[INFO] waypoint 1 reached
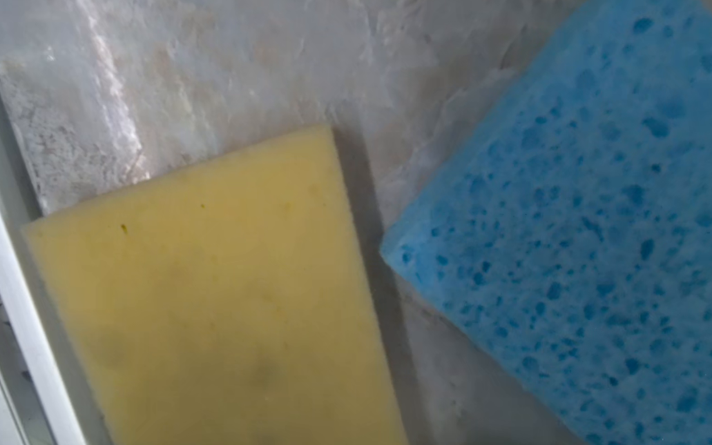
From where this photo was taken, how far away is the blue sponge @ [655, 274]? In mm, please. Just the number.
121
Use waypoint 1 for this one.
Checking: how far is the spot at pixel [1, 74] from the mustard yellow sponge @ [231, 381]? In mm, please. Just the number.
91
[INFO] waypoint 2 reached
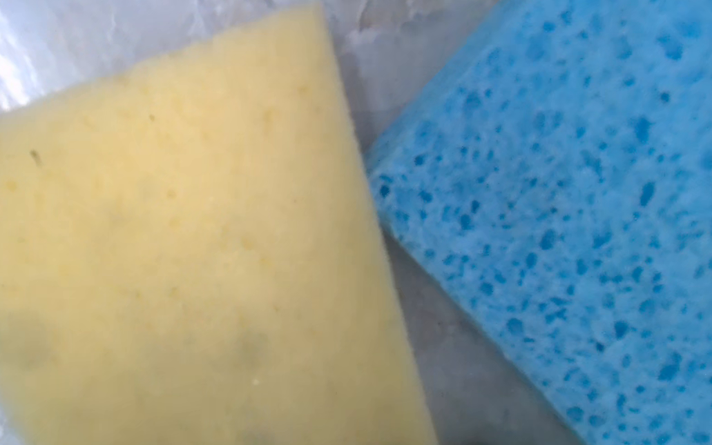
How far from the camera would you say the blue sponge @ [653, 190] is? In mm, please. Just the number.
105
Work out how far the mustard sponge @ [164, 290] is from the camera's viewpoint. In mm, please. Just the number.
71
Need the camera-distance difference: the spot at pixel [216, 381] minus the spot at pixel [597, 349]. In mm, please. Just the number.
-35
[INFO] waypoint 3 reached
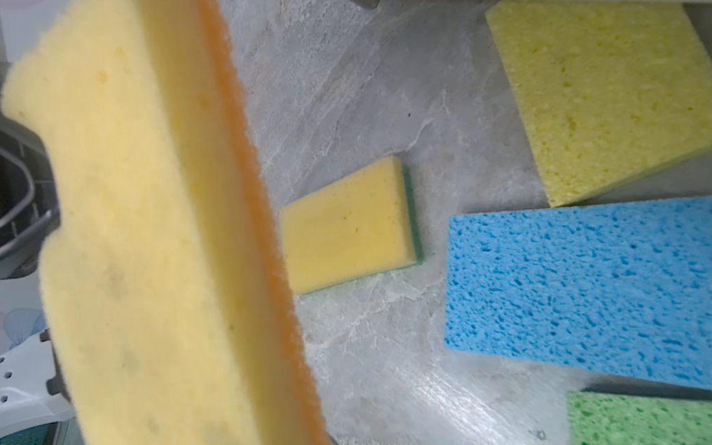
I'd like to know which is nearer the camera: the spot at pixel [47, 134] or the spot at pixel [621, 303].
spot at pixel [47, 134]
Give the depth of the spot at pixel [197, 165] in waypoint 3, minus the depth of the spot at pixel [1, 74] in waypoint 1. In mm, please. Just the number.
-27
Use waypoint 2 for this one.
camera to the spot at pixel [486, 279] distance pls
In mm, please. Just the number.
99
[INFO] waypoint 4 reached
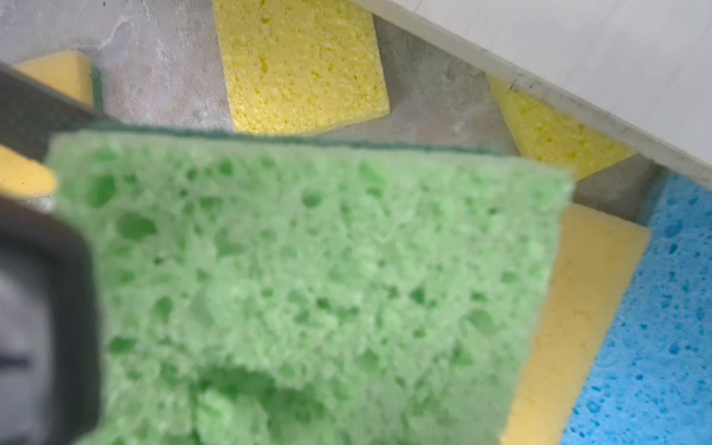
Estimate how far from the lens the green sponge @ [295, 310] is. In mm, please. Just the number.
63
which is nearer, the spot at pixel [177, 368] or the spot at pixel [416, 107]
spot at pixel [177, 368]
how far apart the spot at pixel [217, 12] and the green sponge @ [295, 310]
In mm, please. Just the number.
217
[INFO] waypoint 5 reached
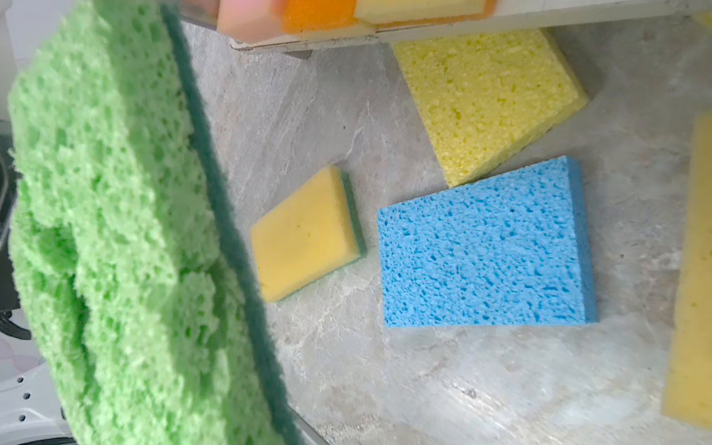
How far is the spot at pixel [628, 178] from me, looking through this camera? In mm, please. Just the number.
246
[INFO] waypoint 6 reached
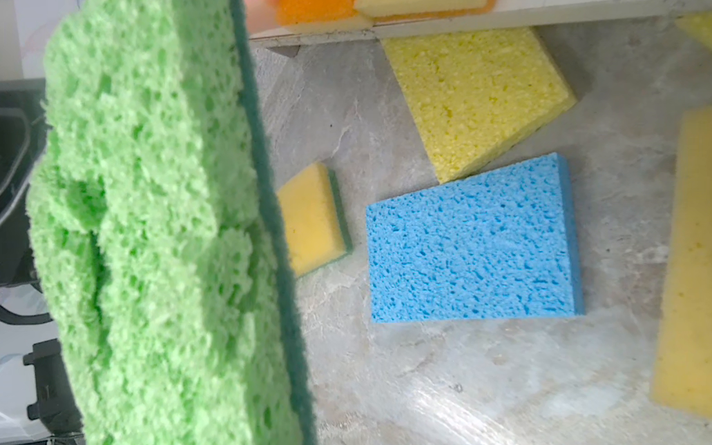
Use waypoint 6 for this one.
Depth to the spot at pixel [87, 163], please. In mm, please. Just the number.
102
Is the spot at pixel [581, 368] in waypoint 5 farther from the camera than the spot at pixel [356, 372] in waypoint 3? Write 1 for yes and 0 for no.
0
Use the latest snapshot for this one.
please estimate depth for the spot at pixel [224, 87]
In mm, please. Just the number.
88
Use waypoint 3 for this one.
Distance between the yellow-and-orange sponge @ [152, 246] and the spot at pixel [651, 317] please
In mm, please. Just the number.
231
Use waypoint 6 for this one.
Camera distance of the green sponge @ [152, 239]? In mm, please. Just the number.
93
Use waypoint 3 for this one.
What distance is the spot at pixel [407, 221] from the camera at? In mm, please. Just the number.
323
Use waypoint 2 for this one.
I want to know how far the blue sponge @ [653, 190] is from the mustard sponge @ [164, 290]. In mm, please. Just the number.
97
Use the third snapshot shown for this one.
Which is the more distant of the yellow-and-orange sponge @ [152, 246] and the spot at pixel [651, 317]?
spot at pixel [651, 317]
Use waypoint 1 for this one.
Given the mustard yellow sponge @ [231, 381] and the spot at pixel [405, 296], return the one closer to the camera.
mustard yellow sponge @ [231, 381]
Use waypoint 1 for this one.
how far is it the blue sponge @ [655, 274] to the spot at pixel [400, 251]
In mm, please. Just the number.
61
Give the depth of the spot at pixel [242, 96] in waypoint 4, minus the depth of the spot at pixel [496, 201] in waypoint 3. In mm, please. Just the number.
-68
